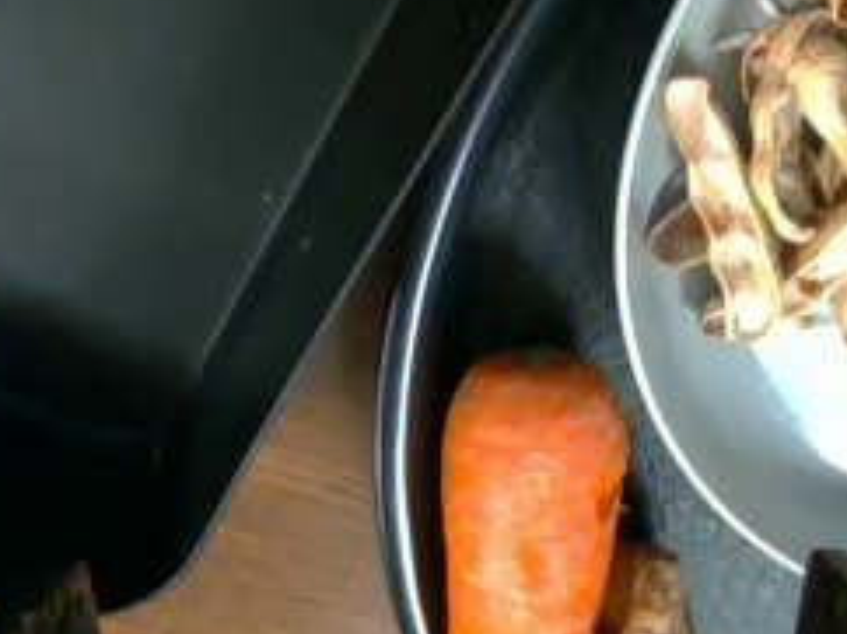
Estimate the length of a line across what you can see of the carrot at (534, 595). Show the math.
True size ≈ 2.7 cm
Endpoints: (449, 595), (600, 595)
Size in the image = 600 - 449 = 151 px
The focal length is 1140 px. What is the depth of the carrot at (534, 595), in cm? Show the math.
Distance from the camera = focal length * true size / size in the image = 1140 * 2.7 / 151 = 20.4 cm
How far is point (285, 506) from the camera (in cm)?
23.8
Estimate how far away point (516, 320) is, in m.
0.215
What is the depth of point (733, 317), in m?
0.202
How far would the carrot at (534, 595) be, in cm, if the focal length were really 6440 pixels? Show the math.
Distance from the camera = focal length * true size / size in the image = 6440 * 2.7 / 151 = 115.2 cm
